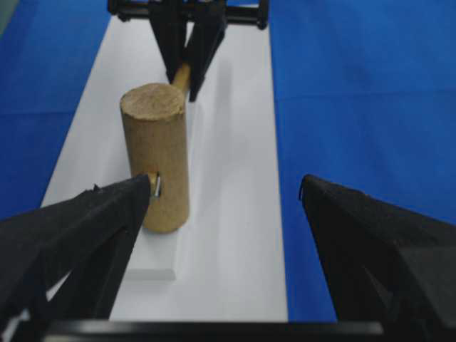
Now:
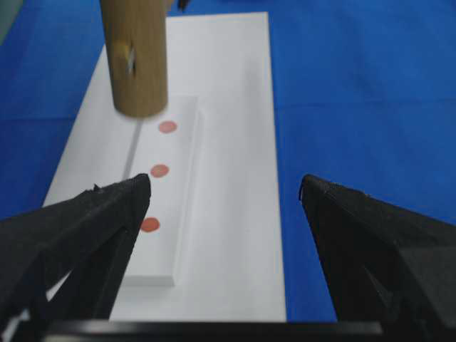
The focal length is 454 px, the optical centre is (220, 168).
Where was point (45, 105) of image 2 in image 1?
[44, 99]
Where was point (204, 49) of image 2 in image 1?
hidden
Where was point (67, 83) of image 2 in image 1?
[66, 77]
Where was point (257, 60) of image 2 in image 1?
[257, 53]
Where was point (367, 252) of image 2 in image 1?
on the gripper
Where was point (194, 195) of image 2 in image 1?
[194, 189]
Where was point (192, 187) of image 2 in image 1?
[193, 181]
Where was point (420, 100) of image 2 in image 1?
[420, 92]
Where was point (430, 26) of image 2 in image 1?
[431, 17]
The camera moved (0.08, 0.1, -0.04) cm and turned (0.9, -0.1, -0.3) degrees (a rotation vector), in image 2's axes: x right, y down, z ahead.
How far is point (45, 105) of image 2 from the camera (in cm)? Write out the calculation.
Same point in image 1: (44, 99)
Lens distortion: small
Corrected for the turn = (44, 99) rotated by (-0.9, 0.1, 0.3) degrees = (46, 105)
Parallax in x = 46 − 45 = 1 px, too small to triangulate
Depth by eye ≈ 55.1 cm
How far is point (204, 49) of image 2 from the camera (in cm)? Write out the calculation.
Same point in image 1: hidden, so can't triangulate
Depth by eye ≈ 60.6 cm
